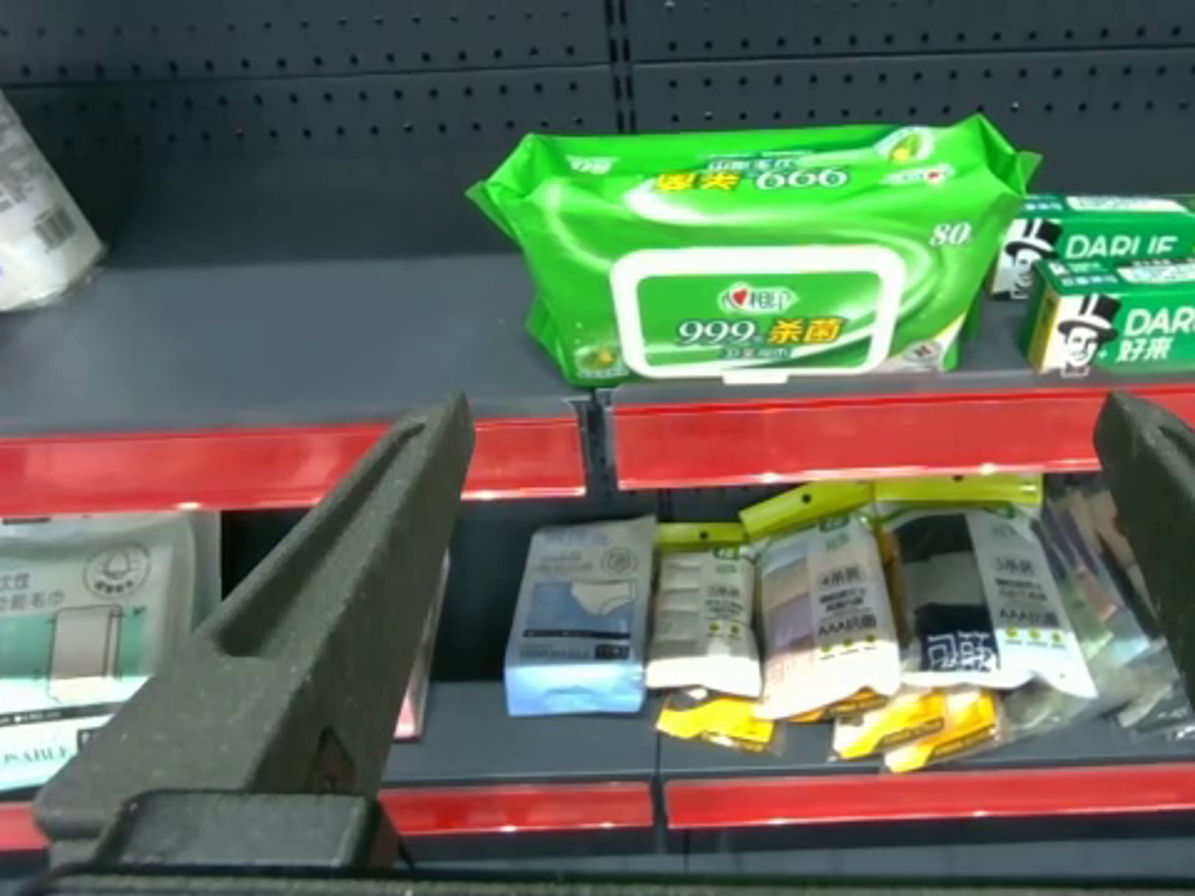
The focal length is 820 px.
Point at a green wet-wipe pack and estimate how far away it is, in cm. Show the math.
Position in the image: (758, 250)
Endpoints: (529, 263), (1002, 242)
Size in the image = √((1002 − 529)² + (263 − 242)²) = 473 px
Actual size ≈ 18.5 cm
Depth = focal length × actual size ÷ size in the image = 820 × 18.5 ÷ 473 = 32.1 cm
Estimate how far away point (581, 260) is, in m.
0.313
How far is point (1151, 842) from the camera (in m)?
0.765
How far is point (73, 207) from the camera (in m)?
0.468
